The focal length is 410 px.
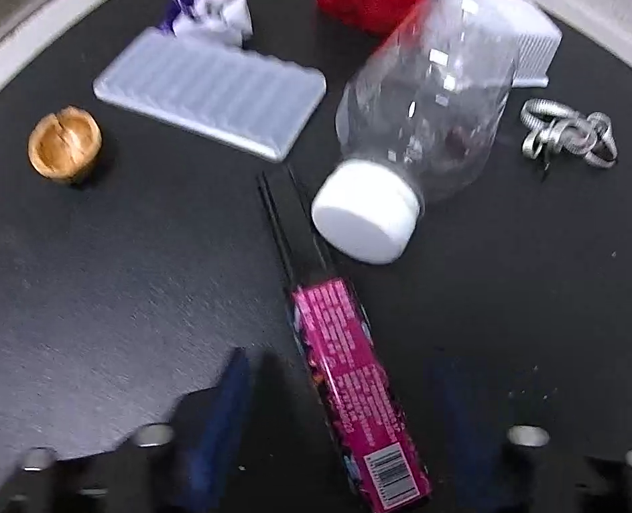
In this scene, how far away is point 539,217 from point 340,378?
0.125 m

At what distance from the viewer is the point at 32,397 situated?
0.124 metres

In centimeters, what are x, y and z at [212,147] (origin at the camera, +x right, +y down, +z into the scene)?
(-4.5, -4.7, 17.2)

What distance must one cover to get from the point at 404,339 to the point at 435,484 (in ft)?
0.182

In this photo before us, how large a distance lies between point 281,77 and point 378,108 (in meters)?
0.069

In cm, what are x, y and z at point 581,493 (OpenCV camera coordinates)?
(5.1, 4.7, 5.8)

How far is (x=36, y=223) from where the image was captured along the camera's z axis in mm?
152

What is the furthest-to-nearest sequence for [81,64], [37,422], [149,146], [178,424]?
[81,64], [149,146], [37,422], [178,424]

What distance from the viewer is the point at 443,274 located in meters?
0.158

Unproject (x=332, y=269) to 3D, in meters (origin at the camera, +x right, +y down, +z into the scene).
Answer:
(0.006, 0.005, 0.154)

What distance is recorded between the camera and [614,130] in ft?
0.682

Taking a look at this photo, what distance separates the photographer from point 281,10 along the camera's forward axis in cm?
21.7

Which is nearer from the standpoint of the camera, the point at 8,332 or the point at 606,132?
the point at 8,332

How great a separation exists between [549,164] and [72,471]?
0.758ft

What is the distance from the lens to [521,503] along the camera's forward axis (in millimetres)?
58

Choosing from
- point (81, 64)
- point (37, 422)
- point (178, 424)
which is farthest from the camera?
point (81, 64)

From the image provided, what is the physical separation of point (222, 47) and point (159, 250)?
10.9 centimetres

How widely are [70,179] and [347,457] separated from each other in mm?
153

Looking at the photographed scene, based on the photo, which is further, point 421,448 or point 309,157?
point 309,157

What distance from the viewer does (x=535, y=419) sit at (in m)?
0.137

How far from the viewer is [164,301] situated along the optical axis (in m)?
0.144

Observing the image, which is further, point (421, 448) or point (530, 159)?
point (530, 159)

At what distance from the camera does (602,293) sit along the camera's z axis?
0.161 metres
